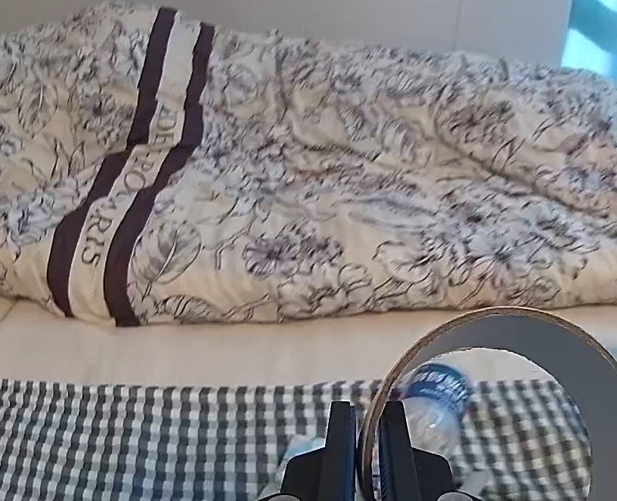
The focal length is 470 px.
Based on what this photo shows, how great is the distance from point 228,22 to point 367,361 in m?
0.95

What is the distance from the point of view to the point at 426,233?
539 millimetres

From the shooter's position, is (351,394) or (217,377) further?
(217,377)

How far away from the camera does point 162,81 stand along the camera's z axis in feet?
2.43

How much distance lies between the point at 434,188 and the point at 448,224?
4.73 inches

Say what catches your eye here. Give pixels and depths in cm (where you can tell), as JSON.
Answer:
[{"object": "bed", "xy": [244, 339], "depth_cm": 50.6}, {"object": "checked cloth", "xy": [63, 460], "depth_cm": 35.1}, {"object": "flowered quilt", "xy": [305, 188], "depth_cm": 66.7}, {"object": "tape ring", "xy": [615, 422]}]

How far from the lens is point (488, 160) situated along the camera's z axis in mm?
680

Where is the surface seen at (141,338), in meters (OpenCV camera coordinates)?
(-0.195, 0.098, 0.508)

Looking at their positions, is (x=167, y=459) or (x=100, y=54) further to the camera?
(x=100, y=54)

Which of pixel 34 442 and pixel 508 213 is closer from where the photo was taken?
pixel 34 442

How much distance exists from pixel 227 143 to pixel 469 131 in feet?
1.31

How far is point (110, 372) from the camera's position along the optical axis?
459 millimetres

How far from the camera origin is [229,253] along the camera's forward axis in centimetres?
53.3

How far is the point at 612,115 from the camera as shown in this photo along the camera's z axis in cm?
68.5

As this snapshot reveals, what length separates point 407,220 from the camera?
0.56 metres

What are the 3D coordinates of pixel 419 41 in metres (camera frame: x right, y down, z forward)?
(0.271, -0.547, 1.099)

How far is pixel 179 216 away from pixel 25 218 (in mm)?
220

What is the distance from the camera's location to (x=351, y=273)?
508 mm
